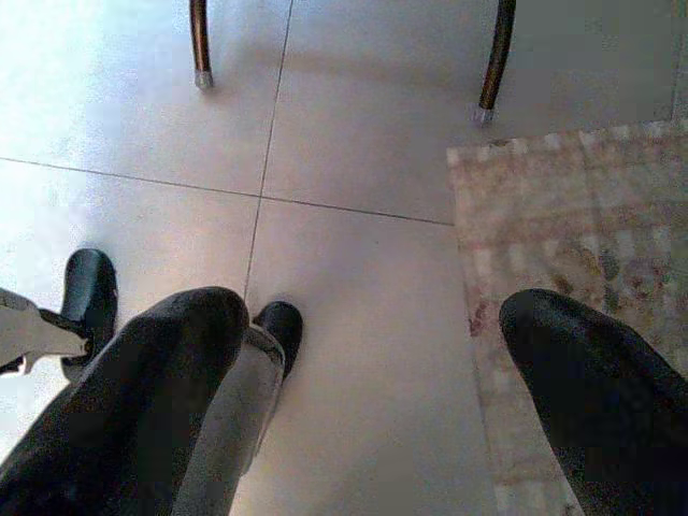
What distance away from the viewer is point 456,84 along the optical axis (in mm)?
624

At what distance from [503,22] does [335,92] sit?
0.23m

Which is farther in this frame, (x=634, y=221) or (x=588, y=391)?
(x=634, y=221)

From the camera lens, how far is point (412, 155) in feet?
2.05

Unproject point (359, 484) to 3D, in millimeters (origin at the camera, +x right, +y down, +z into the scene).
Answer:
(21, 338, 630)

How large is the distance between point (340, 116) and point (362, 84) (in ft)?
0.18

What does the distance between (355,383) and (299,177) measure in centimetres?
30.7

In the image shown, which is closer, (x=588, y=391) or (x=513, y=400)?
(x=588, y=391)

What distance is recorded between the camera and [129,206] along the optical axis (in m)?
0.63

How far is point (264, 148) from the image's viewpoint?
0.62 meters

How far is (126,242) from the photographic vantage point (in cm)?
62.9

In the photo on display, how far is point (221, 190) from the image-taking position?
2.045 ft

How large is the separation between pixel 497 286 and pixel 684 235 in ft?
0.92

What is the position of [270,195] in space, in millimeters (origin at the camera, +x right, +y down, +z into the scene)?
(-107, -83, 622)

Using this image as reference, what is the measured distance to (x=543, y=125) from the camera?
630 mm

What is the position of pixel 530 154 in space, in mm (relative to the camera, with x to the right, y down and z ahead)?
(270, -144, 631)

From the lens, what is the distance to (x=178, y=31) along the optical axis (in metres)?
0.62

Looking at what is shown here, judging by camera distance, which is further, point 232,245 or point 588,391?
point 232,245

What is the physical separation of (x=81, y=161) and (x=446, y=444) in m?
0.68

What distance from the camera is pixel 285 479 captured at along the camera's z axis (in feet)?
2.06

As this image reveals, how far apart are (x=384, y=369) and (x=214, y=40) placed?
53.4 centimetres
